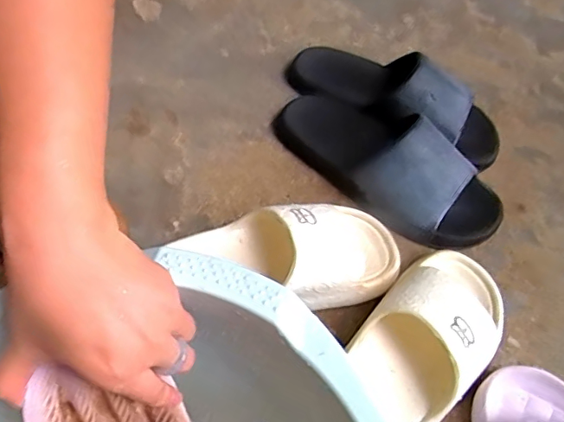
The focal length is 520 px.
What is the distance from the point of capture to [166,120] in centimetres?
61.4

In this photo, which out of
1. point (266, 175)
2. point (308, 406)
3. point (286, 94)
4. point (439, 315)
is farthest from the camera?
point (286, 94)

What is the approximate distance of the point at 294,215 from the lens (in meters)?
0.47

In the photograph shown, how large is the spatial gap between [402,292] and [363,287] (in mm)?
46

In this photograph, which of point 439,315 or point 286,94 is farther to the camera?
point 286,94

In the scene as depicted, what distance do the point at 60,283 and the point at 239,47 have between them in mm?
485

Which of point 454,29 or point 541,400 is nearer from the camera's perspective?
point 541,400

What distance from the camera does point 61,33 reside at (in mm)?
272

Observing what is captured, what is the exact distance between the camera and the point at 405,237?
0.55 meters

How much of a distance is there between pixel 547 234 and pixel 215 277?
0.41 meters

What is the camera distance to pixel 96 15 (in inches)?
11.32

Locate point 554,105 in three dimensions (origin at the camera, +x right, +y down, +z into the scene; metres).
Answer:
(0.354, -0.138, 0.674)

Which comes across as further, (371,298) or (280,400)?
(371,298)

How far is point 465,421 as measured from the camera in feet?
1.48

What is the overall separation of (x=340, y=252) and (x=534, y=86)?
399 mm

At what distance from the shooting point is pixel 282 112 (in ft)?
2.00

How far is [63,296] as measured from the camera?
0.894ft

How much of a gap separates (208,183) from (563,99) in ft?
1.57

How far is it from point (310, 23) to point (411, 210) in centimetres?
34.6

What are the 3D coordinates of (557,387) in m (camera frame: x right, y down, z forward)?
(0.237, 0.152, 0.447)

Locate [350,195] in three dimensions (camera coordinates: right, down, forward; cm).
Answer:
(7.5, -1.7, 56.4)

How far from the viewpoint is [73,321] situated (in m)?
0.28

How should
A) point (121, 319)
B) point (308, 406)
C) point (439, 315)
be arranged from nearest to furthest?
point (121, 319)
point (308, 406)
point (439, 315)
